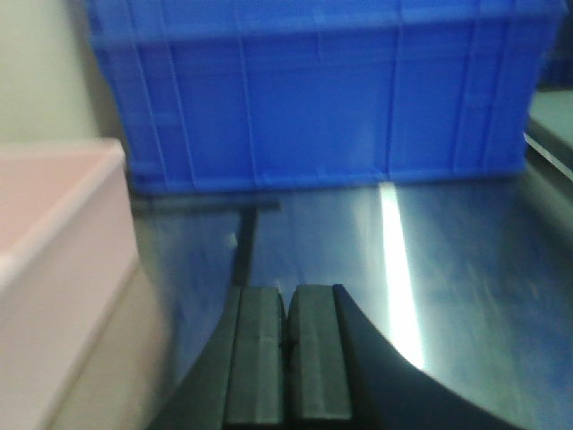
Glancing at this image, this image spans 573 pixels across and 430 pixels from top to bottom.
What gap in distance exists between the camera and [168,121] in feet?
1.427

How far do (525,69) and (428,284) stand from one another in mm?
217

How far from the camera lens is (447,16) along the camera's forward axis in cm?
36.9

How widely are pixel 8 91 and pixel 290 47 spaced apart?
0.256 metres

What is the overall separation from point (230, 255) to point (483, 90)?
0.878ft

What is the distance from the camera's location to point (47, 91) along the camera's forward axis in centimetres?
40.6

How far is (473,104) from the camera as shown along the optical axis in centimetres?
40.9

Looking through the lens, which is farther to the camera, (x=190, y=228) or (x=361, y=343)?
(x=190, y=228)

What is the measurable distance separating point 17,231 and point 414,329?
325mm

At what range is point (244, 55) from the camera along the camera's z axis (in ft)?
1.304

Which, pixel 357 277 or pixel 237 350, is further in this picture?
pixel 357 277

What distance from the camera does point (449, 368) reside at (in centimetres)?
24.9

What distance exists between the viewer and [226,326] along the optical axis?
93mm

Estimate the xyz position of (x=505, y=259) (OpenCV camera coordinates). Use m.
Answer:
(0.159, 0.044, 0.332)

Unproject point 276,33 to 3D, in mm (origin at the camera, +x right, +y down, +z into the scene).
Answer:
(-12, -144, 385)

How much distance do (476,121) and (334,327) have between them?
37.9 cm

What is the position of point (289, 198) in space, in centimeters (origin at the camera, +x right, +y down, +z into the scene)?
(0.0, -0.2, 45.5)

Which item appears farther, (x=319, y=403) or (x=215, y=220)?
(x=215, y=220)

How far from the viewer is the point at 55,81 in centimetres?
40.5

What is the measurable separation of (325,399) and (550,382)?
21.7 centimetres

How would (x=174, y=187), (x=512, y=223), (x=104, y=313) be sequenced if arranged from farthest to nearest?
(x=174, y=187) → (x=512, y=223) → (x=104, y=313)

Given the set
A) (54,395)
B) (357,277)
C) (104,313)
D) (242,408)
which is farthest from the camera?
(357,277)

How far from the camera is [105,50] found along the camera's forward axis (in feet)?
1.320
